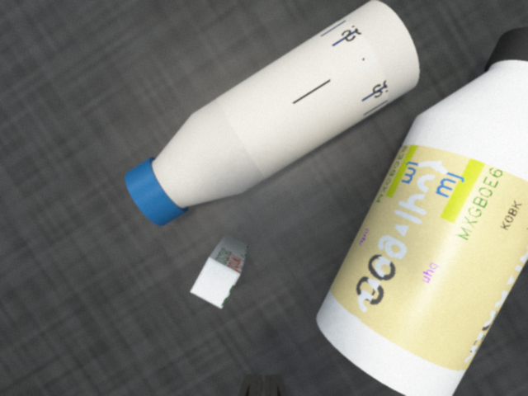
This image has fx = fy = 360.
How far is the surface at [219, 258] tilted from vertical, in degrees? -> 1
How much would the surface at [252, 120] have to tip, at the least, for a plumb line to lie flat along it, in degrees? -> 85
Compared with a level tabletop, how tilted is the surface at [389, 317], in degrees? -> 32
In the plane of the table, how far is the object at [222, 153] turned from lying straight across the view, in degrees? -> 32
